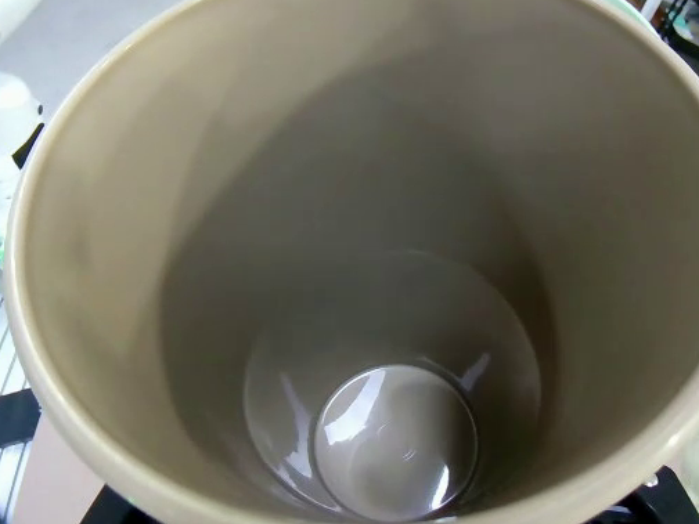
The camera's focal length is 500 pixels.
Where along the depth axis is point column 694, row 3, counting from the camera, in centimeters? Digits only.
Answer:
181
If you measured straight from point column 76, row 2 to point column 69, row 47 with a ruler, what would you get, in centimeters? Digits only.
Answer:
46
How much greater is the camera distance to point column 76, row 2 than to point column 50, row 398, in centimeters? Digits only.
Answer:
209
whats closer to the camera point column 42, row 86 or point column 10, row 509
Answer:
point column 10, row 509
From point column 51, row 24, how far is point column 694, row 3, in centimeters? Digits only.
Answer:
323
